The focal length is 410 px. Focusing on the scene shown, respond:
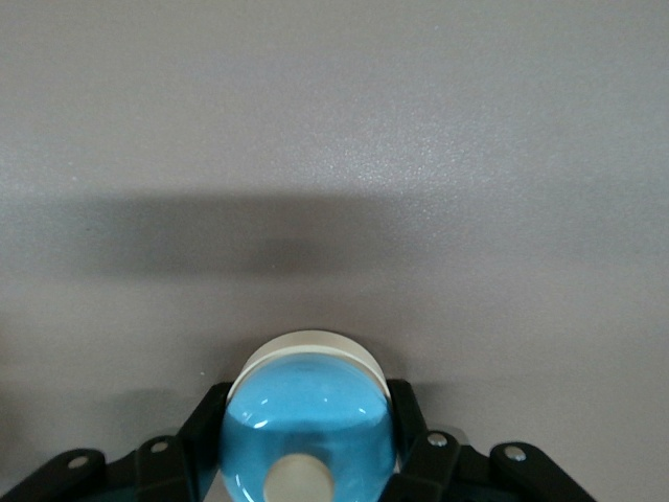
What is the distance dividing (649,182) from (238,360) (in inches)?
6.47

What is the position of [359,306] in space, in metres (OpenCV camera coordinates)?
(0.008, 0.020, 0.150)

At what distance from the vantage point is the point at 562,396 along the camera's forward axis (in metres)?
0.155

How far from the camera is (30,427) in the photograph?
15.3 centimetres

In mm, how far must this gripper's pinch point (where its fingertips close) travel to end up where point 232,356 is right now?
37

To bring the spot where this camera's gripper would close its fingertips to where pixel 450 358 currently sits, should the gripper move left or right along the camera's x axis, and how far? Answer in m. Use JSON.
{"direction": "right", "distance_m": 0.054}

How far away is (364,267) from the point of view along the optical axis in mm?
148

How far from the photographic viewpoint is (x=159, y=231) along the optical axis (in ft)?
0.475

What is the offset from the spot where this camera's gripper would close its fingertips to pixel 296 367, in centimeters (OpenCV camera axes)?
(-0.2, -2.2, -3.2)

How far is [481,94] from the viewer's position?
0.141 metres

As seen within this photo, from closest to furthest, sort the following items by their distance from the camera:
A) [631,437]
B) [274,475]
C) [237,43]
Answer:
[274,475]
[237,43]
[631,437]

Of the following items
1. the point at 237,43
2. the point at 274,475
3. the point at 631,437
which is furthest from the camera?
the point at 631,437

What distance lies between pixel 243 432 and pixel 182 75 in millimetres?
120

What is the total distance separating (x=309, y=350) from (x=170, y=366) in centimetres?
5.4

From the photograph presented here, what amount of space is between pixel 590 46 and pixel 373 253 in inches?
4.11

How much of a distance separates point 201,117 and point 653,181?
16.4 centimetres

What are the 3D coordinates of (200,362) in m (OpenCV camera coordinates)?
(-0.051, 0.041, 0.151)

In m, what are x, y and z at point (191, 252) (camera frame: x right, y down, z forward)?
(-0.052, 0.000, 0.146)

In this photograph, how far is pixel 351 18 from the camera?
0.137m

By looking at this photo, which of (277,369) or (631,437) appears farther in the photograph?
(631,437)

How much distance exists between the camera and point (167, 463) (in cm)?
10.3

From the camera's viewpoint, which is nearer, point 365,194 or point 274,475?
point 274,475

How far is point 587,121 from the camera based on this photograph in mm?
143

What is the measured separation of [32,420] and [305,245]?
0.406 feet

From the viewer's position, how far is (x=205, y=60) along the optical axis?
0.453 feet

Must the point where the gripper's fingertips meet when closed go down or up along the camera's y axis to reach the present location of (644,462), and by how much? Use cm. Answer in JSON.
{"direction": "down", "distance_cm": 2.3}
